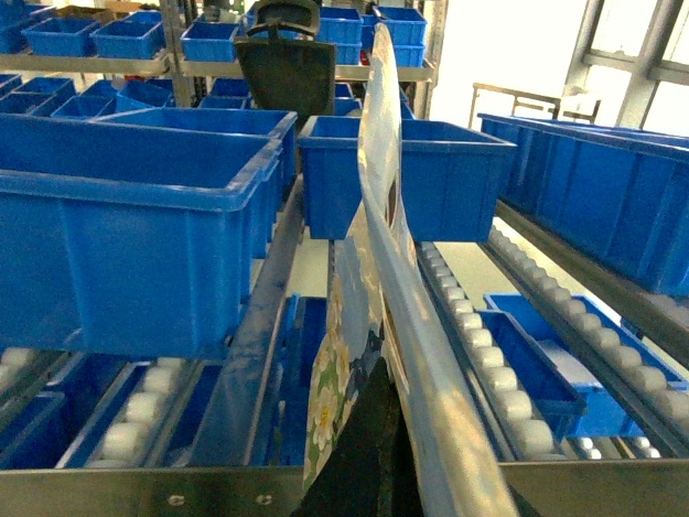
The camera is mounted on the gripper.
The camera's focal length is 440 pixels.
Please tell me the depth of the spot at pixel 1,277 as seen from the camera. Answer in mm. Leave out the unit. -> 383
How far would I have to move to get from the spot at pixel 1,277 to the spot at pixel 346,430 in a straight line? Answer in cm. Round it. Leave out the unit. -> 43
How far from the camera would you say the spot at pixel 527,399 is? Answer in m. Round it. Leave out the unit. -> 0.39
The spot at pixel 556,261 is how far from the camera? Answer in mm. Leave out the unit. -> 764
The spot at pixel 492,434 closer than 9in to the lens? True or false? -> False
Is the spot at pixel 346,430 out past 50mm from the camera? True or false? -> True
